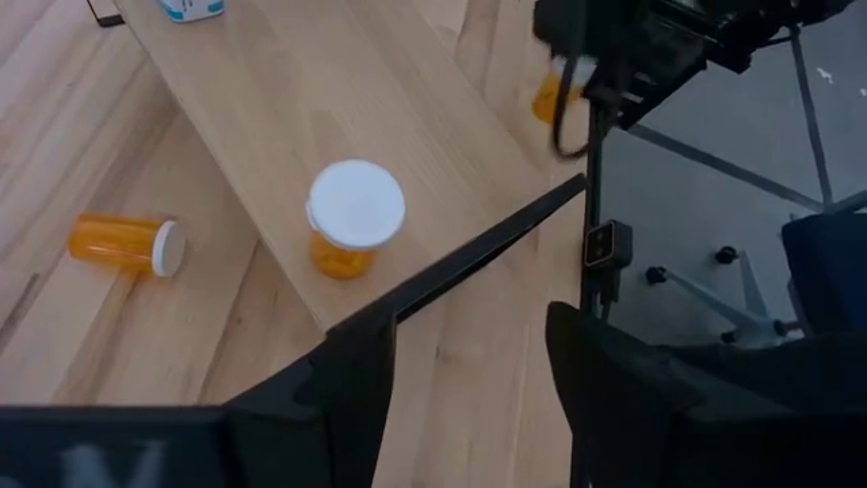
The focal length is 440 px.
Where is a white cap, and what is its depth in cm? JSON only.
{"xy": [356, 205], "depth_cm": 20.7}
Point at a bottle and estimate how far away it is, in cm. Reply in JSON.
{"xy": [133, 244], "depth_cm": 33.4}
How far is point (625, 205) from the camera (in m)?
1.644
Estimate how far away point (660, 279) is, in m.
1.545
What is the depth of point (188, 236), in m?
0.381
